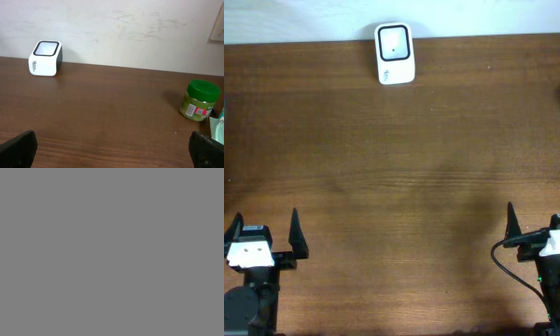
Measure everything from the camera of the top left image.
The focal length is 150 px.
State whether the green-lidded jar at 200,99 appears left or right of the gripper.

The green-lidded jar at 200,99? right.

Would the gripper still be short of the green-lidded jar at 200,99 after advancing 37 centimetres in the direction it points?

no

